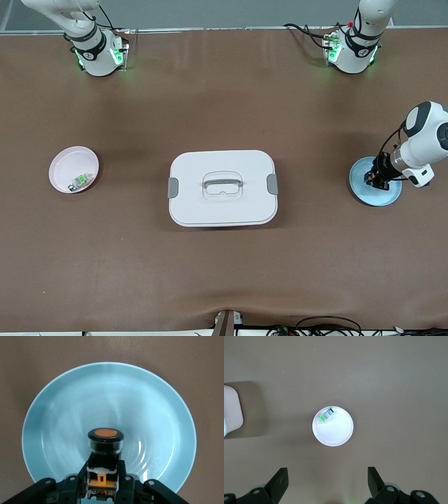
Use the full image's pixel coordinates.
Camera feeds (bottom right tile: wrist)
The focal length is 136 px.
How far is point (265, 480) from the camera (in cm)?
69.0
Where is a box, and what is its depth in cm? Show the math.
Pixel: (231, 411)
Edge pixels: (233, 389), (233, 430)
Span in the image = 430 - 389 = 41 px
Physical span: about 18.1 cm
Distance = focal length * physical span / span in the image = 136 * 18.1 / 41 = 60.0 cm
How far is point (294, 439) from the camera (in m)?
0.644
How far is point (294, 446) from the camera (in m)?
0.650
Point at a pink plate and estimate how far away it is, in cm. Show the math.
Pixel: (337, 434)
Edge pixels: (312, 426), (353, 426)
Span in the image = 353 - 312 = 41 px
Physical span: about 18.4 cm
Distance = focal length * physical span / span in the image = 136 * 18.4 / 41 = 61.0 cm
